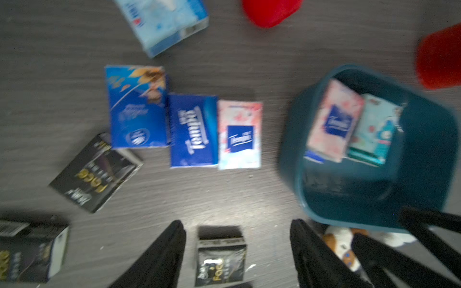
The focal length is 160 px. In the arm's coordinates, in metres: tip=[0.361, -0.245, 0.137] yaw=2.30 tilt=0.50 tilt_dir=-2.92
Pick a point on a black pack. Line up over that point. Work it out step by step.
Black pack: pixel (220, 257)
Going straight down, the gripper lands at: (210, 177)
Offset right in the image ≈ 0.008 m
Offset up in the image ≈ -0.087 m
Image right, in the arm's axes = (cos(yaw), sin(yaw)) = (cos(2.30), sin(2.30)) = (-0.666, 0.746)
Image up, in the arm's axes = (-sin(yaw), cos(yaw)) = (-0.746, -0.666)
Move = offset right * image right + offset up * image up = 0.008 * (-0.666, 0.746) + (-0.087) * (-0.746, -0.666) = (0.060, 0.064) m
Goal = tip + move = (0.361, -0.245) + (0.060, 0.064) = (0.421, -0.181) m
Length of the move = sqrt(0.060^2 + 0.064^2) = 0.088 m
Lined up before moving (within 0.02 m)? 0.088 >= 0.02, so no
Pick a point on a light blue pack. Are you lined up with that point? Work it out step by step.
Light blue pack: pixel (164, 22)
Going straight down, the gripper lands at: (210, 177)
Offset right in the image ≈ -0.048 m
Offset up in the image ≈ 0.155 m
Image right, in the arm's axes = (cos(yaw), sin(yaw)) = (cos(2.30), sin(2.30)) = (-0.666, 0.746)
Image up, in the arm's axes = (-sin(yaw), cos(yaw)) = (-0.746, -0.666)
Move = offset right * image right + offset up * image up = -0.048 * (-0.666, 0.746) + 0.155 * (-0.746, -0.666) = (-0.084, -0.139) m
Goal = tip + move = (0.361, -0.245) + (-0.084, -0.139) = (0.277, -0.384) m
Length of the move = sqrt((-0.084)^2 + (-0.139)^2) = 0.162 m
Lined up (within 0.02 m)? 0.162 >= 0.02, so no
